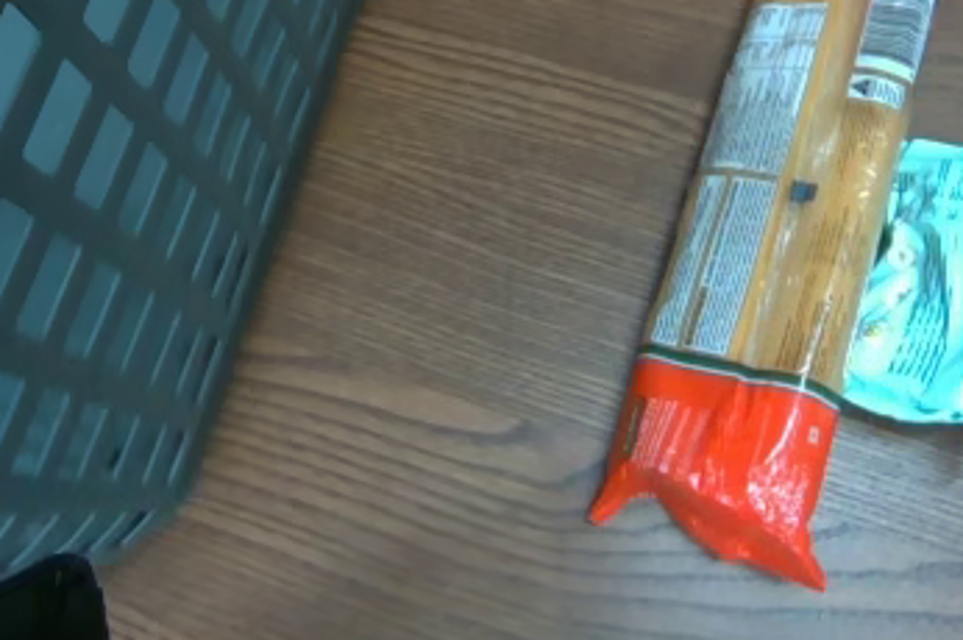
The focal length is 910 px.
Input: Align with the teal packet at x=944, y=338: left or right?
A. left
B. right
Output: B
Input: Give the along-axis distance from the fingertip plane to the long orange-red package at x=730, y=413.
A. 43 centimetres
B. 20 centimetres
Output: B
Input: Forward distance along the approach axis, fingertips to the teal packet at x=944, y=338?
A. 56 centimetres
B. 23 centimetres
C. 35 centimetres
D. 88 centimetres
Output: B
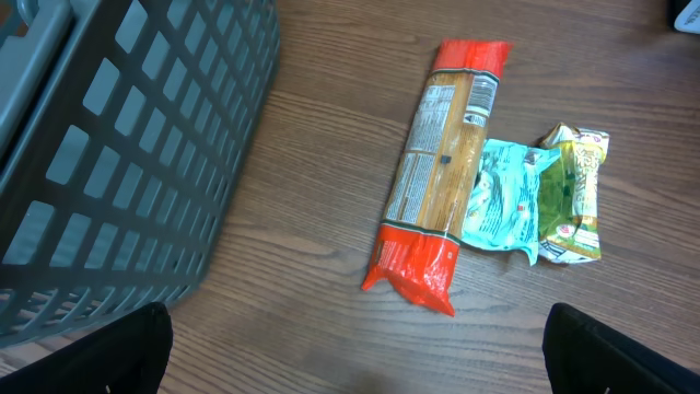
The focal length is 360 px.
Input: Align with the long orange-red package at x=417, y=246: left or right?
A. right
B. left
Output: A
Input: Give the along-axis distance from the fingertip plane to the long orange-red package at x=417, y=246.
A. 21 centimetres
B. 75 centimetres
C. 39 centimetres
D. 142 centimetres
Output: A
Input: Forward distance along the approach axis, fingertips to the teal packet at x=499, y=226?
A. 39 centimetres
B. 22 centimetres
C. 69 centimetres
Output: B
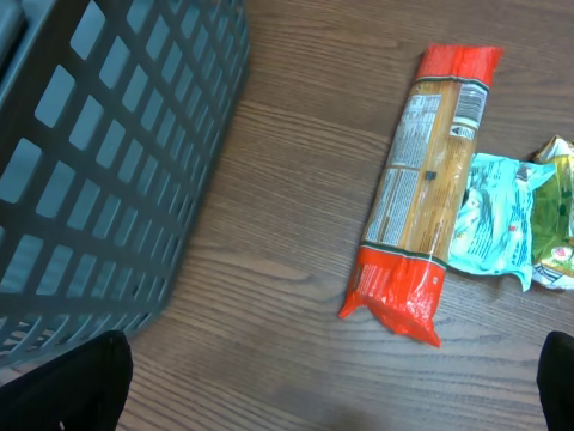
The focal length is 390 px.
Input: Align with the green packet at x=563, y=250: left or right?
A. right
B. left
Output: A
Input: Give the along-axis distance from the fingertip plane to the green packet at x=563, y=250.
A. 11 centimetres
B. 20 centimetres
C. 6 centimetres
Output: B
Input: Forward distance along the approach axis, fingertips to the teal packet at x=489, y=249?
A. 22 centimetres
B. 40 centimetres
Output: A
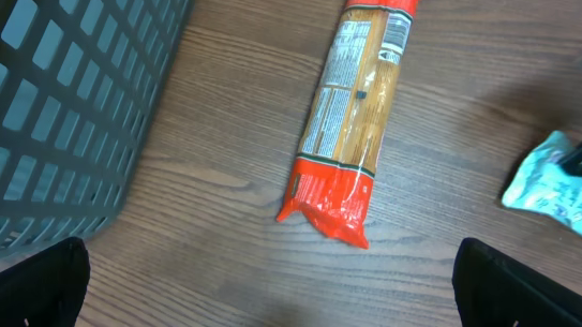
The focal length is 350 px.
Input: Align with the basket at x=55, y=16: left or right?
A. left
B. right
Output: A
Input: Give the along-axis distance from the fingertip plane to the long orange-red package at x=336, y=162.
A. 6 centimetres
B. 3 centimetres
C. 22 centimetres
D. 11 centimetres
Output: C
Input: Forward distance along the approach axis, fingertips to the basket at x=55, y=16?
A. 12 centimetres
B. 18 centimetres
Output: A
